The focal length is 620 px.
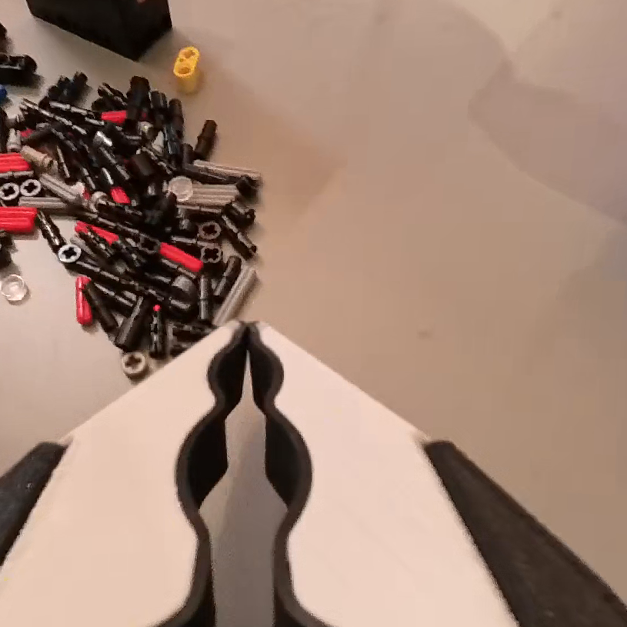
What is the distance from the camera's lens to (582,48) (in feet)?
0.83

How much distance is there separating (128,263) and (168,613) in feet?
0.46

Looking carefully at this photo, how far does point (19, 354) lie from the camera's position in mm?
180

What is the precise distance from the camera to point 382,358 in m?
0.18

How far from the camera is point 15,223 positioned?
200 millimetres

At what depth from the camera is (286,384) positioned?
11.1 centimetres

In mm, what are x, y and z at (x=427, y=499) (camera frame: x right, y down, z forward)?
(16, 27, 86)

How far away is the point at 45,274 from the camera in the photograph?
195 mm

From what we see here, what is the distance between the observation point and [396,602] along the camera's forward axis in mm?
69

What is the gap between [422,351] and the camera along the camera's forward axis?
0.18 m

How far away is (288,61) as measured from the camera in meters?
0.25

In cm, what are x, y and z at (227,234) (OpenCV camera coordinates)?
(-2.8, -2.3, 20.1)

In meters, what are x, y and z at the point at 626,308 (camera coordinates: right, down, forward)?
(0.091, 0.001, 0.194)
